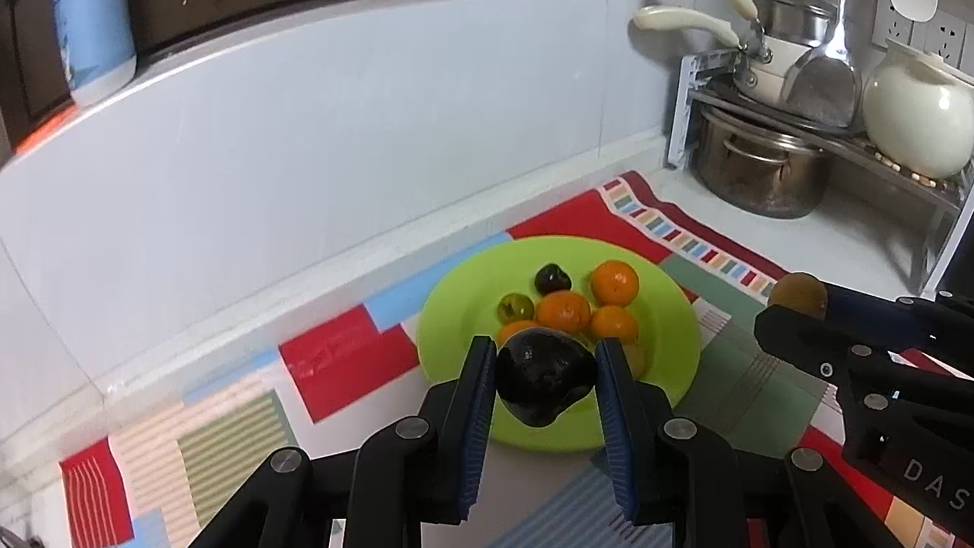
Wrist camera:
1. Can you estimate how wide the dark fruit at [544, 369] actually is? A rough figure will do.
0.03 m
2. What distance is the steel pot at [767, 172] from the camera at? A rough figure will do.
0.45 m
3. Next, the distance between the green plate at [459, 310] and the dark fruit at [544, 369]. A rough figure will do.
0.24 m
